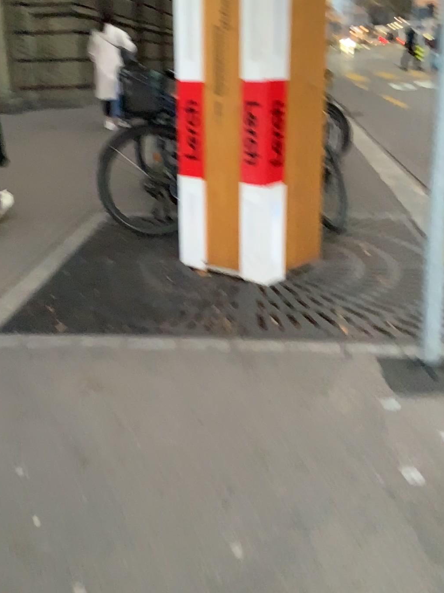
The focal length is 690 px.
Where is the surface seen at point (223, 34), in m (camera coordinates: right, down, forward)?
(0.01, -1.26, 3.27)

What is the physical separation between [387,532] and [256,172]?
6.66 feet

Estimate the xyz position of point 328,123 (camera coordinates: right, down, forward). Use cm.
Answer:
(72, -118, 468)

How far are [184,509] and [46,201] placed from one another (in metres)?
3.47

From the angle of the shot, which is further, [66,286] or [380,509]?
[66,286]

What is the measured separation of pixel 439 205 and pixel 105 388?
4.26 ft

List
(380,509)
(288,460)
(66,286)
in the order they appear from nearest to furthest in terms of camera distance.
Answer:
(380,509), (288,460), (66,286)

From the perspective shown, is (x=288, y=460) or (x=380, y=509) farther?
(x=288, y=460)

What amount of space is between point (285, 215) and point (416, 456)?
1.61m

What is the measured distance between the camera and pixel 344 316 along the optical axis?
3098 millimetres

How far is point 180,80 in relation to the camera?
11.5 ft

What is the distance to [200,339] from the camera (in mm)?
2863

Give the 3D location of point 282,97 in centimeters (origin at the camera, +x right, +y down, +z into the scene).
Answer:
(28, -93, 321)

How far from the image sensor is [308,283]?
3.53 meters

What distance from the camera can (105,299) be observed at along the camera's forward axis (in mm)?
3327

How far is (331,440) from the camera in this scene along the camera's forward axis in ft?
7.02

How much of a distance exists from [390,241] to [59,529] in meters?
2.98

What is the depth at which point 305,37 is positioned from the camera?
3.18m

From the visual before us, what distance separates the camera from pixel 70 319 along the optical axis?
121 inches

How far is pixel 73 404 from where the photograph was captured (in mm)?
2343

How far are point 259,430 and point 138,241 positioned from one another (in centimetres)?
231

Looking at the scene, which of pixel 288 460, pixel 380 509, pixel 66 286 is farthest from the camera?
pixel 66 286
